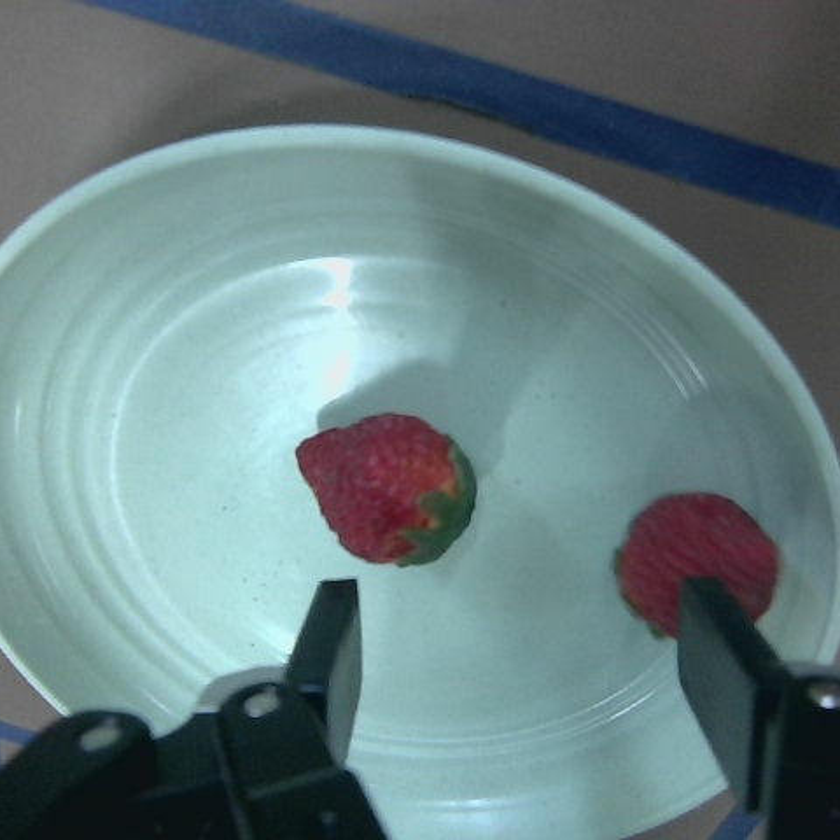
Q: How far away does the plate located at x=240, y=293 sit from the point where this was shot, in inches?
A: 6.5in.
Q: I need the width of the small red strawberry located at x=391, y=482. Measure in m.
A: 0.030m.
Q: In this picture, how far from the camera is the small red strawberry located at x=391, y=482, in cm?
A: 16.0cm.
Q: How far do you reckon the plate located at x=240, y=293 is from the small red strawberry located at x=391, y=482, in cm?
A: 4.9cm.
